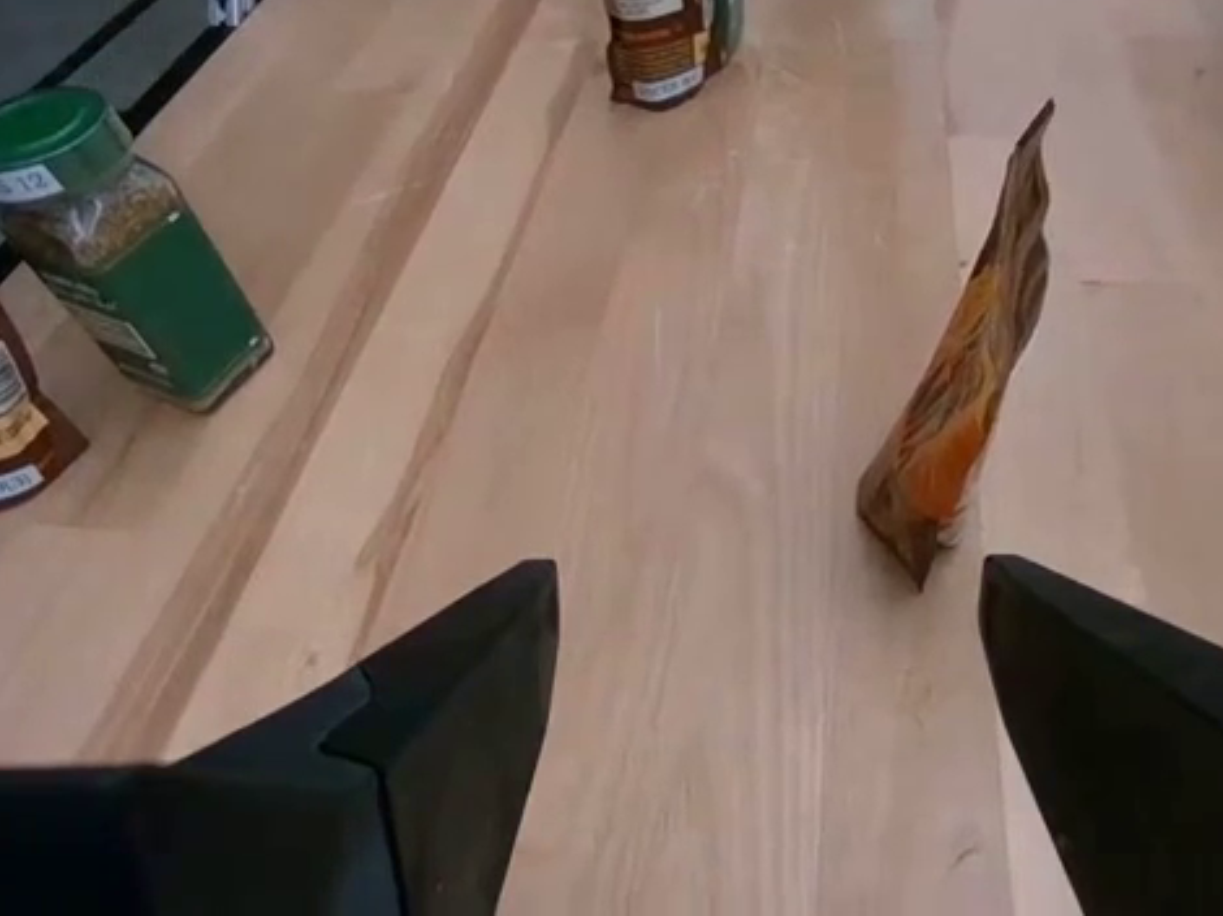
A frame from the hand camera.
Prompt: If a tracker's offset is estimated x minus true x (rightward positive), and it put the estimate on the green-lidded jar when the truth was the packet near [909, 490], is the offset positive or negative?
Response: negative

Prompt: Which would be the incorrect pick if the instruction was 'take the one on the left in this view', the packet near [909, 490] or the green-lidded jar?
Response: the packet

